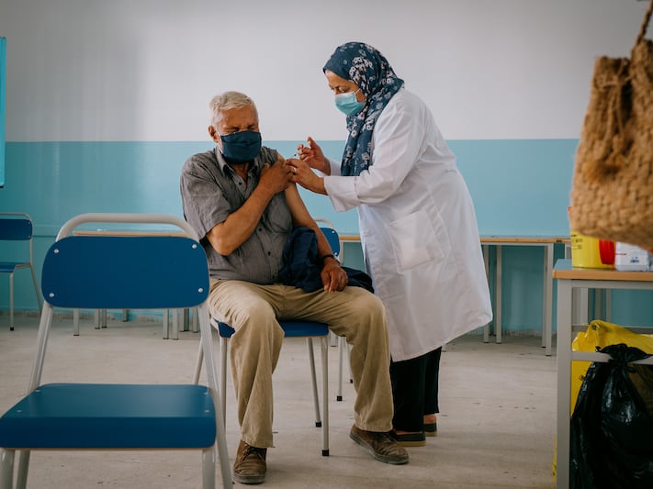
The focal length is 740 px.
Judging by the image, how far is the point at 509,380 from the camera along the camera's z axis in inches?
148

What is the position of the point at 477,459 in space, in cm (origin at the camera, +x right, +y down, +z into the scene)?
(50, 72, 246)

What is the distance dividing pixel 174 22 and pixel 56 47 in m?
0.99

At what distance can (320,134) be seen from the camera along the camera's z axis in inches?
215

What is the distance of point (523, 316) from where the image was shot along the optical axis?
515cm

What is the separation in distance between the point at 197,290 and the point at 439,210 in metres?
1.11

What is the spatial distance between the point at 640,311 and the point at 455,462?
9.86 ft

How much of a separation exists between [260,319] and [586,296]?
9.31 feet

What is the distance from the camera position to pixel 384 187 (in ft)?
8.15

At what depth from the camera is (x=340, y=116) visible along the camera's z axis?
212 inches

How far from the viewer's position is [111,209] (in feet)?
18.9

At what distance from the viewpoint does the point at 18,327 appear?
5.31 m

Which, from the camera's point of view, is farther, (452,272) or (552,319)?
(552,319)

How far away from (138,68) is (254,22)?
98 centimetres

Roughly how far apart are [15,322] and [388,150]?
13.3ft

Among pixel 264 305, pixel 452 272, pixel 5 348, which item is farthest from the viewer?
pixel 5 348

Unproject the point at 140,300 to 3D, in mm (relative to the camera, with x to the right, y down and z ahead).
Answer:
(-440, 132, 1740)

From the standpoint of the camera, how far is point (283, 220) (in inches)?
100

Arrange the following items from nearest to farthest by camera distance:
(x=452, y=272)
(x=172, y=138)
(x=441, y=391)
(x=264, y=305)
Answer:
(x=264, y=305) < (x=452, y=272) < (x=441, y=391) < (x=172, y=138)

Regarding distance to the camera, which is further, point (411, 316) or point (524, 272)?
point (524, 272)

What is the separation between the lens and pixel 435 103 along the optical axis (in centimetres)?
526

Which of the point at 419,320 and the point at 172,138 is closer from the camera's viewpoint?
the point at 419,320

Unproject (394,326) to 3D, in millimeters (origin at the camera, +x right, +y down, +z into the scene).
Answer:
(237, 286, 2573)
